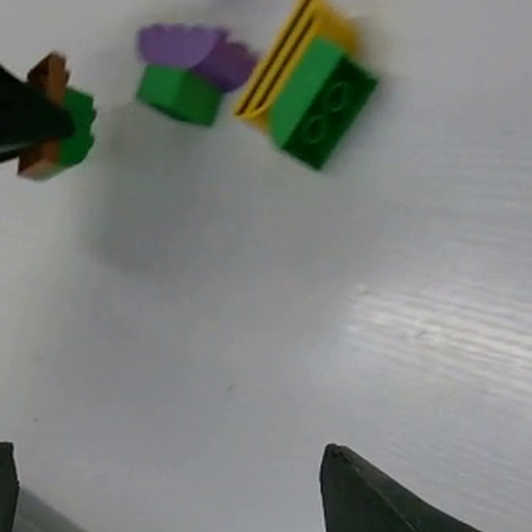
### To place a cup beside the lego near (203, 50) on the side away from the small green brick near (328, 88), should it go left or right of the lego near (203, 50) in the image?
left

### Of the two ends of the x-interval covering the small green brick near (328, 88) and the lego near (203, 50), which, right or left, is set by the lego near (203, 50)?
left

